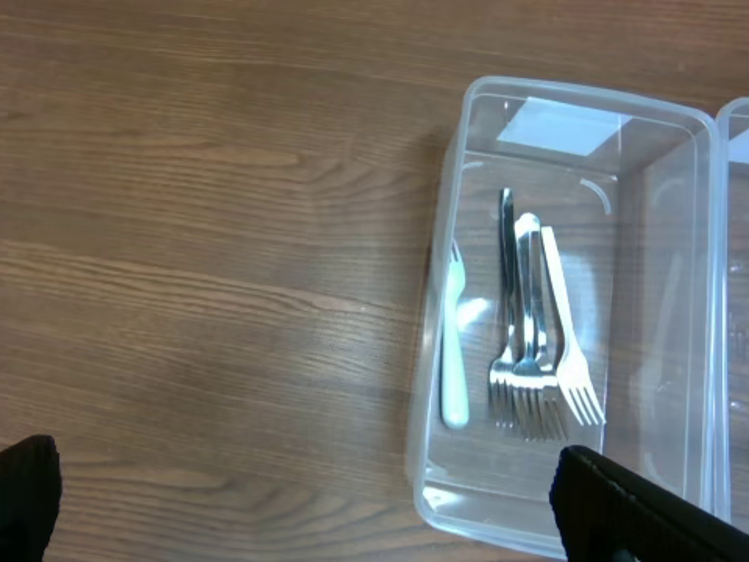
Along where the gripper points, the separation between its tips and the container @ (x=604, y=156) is 36.6 centimeters.
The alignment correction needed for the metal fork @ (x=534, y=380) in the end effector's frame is 18.4 centimeters to the right and 18.2 centimeters down.
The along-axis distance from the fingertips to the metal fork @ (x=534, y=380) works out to 26.8 centimeters.
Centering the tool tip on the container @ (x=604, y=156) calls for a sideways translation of 25.3 centimeters to the right.
